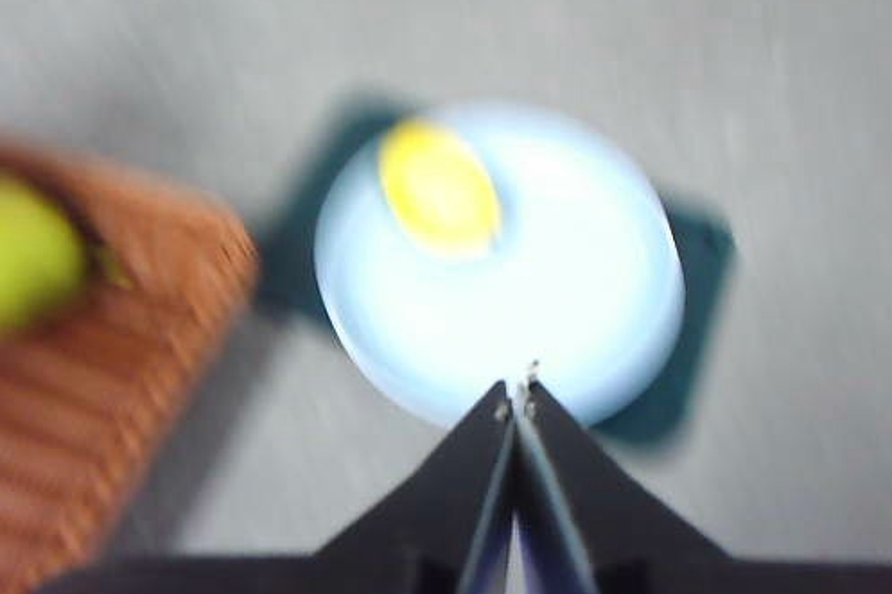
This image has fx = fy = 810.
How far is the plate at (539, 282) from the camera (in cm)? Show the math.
True size ≈ 19.6 cm
Opposite edges: (314, 266), (677, 262)
Apparent size = √((677 - 314)² + (266 - 262)²) = 363 px
Distance = focal length · true size / apparent size = 810 · 19.6 / 363 = 43.7 cm
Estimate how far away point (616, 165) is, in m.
0.481
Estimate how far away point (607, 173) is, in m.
0.483
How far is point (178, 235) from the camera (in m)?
0.422
